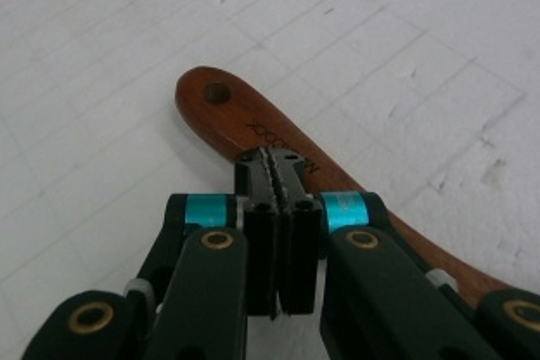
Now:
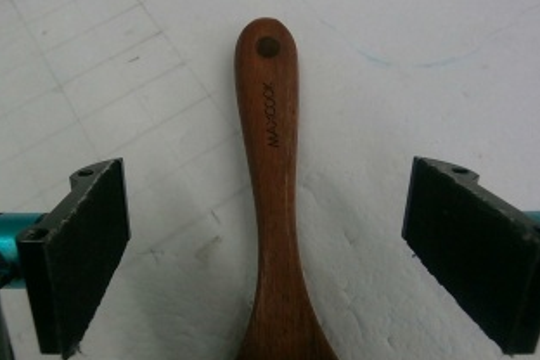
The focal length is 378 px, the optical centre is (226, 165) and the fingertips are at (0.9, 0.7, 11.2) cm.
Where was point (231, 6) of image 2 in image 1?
out of view
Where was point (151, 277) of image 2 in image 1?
[440, 209]
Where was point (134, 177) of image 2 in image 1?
[377, 115]
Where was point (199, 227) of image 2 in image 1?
[473, 154]
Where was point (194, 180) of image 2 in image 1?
[445, 110]
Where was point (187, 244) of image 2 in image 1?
[467, 172]
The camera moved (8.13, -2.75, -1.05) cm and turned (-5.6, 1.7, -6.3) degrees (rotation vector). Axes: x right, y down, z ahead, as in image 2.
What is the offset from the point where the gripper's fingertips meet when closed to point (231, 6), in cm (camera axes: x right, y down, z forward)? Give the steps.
Same point in image 1: out of view, so can't triangulate
Depth: about 16.3 cm
Right of the camera = (x - centre x) * depth / focal length = (231 - 226) * 16.3 / 378 = 0.2 cm
Down from the camera = (y - centre y) * depth / focal length = (6 - 165) * 16.3 / 378 = -6.9 cm
Offset = (right, down, depth) - fingertips = (0.2, -6.9, 16.3) - (0.9, 0.7, 11.2) = (-0.7, -7.6, 5.1) cm
Would closing now pinch that exact spot? no
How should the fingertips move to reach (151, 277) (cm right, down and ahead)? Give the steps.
Same point in image 1: (440, 209)
Lens distortion: small
Corrected for the turn = (440, 209) rotated by (5.6, -1.7, 6.3) degrees = (420, 194)
Parallax in x = 420 - 151 = 269 px
Pixels from centre = 420 - 226 = 194 px
Depth = (focal length * move right - pixels from centre * move ahead) / parallax = (378 * 8.13 - 194 * (-1.05)) / 269 = (3073.14 - (-203.7)) / 269 = 3276.84 / 269 = 12.2 cm
Right of the camera = (x - centre x) * depth / focal length = (151 - 226) * 12.2 / 378 = -2.4 cm
Down from the camera = (y - centre y) * depth / focal length = (277 - 165) * 12.2 / 378 = 3.6 cm
Offset = (right, down, depth) - fingertips = (-2.4, 3.6, 12.2) - (0.9, 0.7, 11.2) = (-3.3, 2.9, 1.0) cm
Would closing now pinch that exact spot? no
